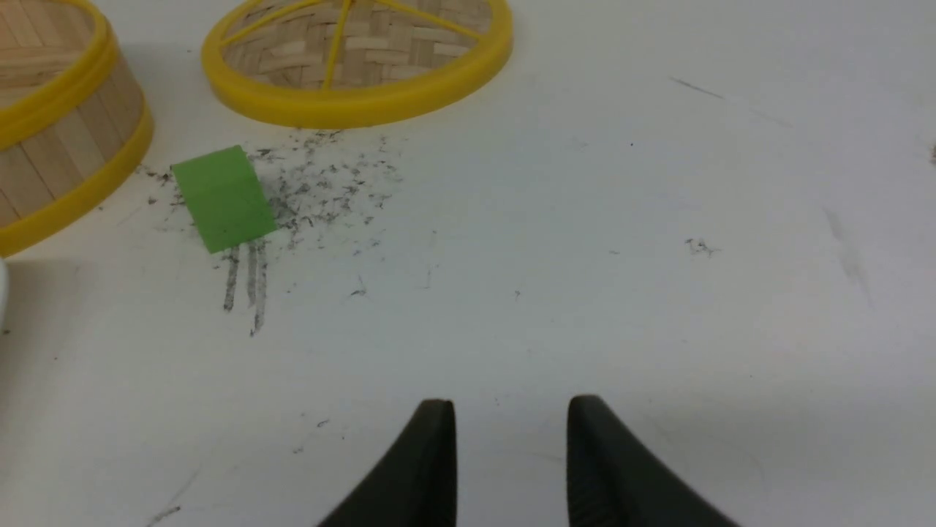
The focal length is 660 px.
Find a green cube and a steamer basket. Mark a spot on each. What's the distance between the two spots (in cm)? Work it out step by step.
Green cube: pixel (216, 178), depth ≈ 31.9 cm
Steamer basket: pixel (316, 63), depth ≈ 42.2 cm
Offset in the image plane ≈ 9.1 cm
Depth offset = 42.2 − 31.9 = 10.3 cm
Total distance = √(offset in the image plane² + depth offset²) = √(9.1² + 10.3²) = 13.7 cm
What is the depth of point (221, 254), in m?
0.331
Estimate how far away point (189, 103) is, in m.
0.446
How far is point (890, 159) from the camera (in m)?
0.347
